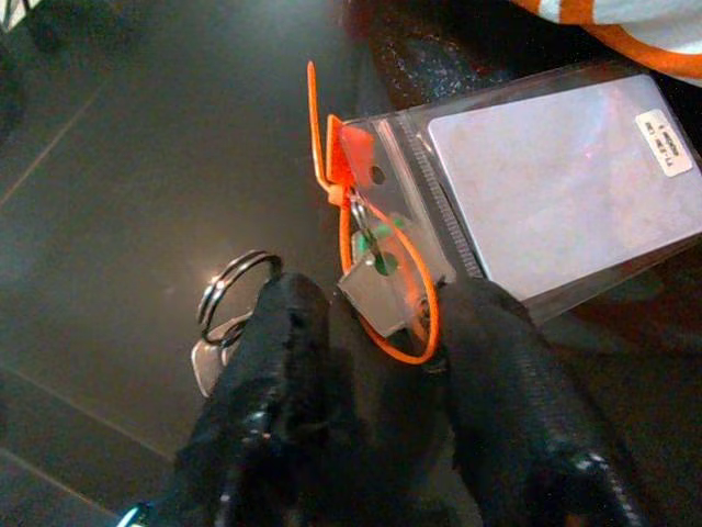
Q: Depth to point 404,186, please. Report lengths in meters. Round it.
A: 0.11 meters
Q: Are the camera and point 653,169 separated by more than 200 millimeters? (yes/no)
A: no
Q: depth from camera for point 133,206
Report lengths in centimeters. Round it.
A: 14 centimeters
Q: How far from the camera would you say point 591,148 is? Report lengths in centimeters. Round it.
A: 12 centimeters
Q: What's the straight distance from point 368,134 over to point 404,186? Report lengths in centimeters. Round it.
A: 2 centimeters
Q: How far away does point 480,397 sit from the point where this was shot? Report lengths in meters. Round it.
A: 0.07 meters
